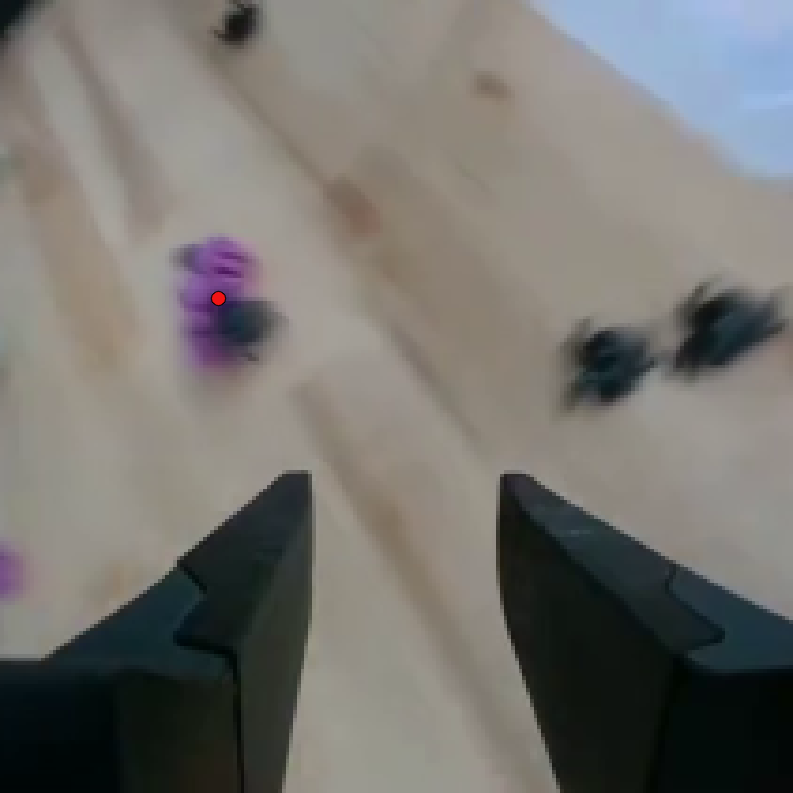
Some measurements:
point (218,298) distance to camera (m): 0.280
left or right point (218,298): left
